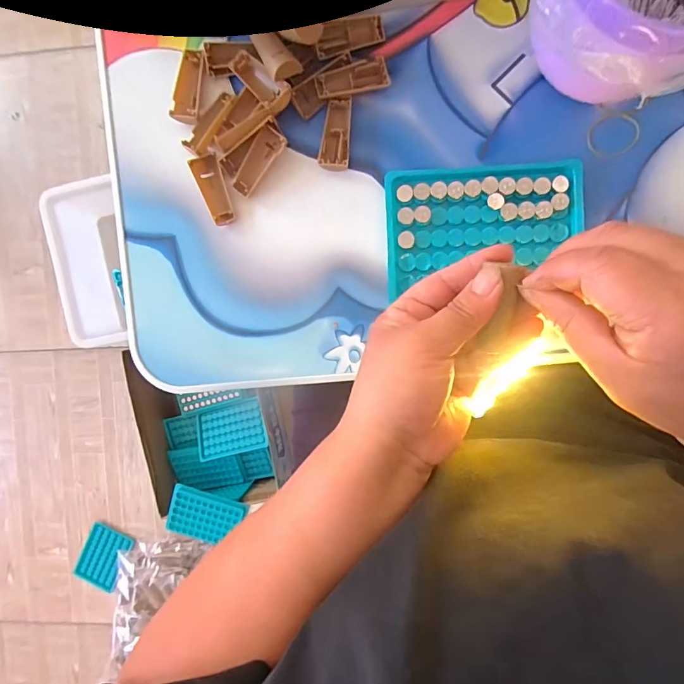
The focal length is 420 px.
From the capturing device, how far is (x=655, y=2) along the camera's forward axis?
0.810 feet

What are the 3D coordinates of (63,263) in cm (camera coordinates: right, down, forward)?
(-50.2, -14.1, 76.2)

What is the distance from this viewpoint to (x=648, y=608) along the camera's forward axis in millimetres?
162

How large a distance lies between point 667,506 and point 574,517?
4.7 cm

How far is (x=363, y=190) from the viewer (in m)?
0.30

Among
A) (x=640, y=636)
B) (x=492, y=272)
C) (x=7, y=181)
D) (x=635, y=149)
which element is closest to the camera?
(x=640, y=636)

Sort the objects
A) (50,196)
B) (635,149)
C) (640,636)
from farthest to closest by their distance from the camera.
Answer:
(50,196), (635,149), (640,636)

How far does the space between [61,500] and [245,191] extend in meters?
0.93

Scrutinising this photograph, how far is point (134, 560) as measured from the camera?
2.692 ft

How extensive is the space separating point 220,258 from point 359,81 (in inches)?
6.25

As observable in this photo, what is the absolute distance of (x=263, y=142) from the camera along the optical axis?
0.996 feet

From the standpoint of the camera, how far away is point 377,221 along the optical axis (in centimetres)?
29.9

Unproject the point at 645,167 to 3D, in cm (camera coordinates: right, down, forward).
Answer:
(20.9, -12.0, 29.1)

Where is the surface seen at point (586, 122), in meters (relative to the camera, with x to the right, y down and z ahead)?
(0.166, -0.149, 0.287)

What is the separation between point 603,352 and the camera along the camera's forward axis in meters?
0.20

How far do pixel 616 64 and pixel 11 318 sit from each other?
3.561 feet

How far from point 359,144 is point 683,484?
287 millimetres

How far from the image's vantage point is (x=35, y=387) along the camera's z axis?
0.90 meters

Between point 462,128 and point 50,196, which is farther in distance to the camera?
point 50,196

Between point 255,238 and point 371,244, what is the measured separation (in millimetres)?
86

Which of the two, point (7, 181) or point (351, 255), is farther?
point (7, 181)

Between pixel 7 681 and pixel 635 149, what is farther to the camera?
pixel 7 681

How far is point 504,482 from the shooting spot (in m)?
0.24
